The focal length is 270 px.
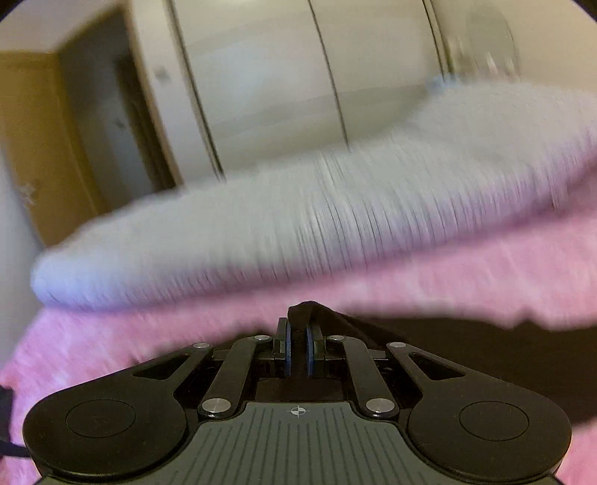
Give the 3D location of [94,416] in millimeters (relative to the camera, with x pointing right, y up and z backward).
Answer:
(-45, -36, -46)

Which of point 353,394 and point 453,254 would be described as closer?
point 353,394

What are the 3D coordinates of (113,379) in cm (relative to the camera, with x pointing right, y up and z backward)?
(-4.8, -3.3, -6.1)

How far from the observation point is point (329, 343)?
0.101m

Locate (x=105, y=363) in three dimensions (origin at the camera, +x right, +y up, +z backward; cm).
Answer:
(-27.0, -15.2, -32.9)

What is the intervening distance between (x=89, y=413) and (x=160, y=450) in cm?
2.2

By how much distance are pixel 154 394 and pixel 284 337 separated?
5.6 centimetres

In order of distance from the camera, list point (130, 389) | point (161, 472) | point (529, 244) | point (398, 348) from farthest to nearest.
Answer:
point (529, 244) → point (398, 348) → point (130, 389) → point (161, 472)

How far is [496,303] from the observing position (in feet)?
0.882

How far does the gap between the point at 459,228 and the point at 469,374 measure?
0.362m

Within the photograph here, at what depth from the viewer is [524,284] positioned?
0.271 m

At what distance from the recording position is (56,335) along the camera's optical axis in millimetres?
392

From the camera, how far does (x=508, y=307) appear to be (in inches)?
10.13

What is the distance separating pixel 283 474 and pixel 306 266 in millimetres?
369

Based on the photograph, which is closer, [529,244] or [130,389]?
[130,389]

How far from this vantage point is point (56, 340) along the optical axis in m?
0.381

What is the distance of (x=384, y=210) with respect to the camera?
37.3 centimetres

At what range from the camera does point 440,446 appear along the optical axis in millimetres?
41

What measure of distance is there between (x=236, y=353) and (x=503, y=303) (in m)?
0.330

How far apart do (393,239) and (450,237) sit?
3.56 inches

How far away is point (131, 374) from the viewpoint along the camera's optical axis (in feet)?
0.217

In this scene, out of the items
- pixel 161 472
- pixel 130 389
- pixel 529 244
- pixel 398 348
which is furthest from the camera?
pixel 529 244
